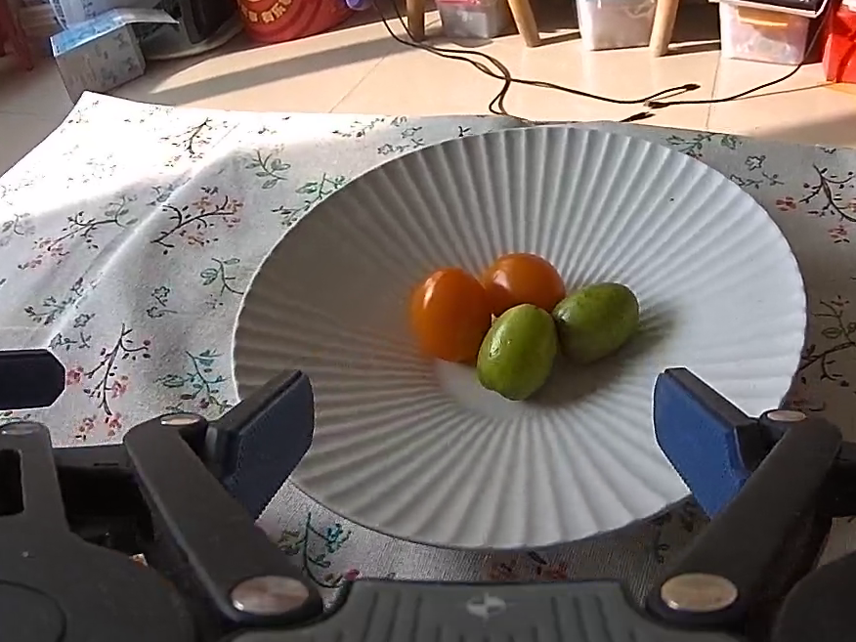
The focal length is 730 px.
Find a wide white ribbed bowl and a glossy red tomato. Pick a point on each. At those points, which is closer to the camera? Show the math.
Wide white ribbed bowl: at (415, 454), depth ≈ 22.6 cm
Glossy red tomato: at (518, 278), depth ≈ 27.0 cm
Comparison: 22.6 < 27.0
Closer to the camera: wide white ribbed bowl
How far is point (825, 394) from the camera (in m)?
0.236
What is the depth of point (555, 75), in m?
1.122
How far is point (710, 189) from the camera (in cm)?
28.4
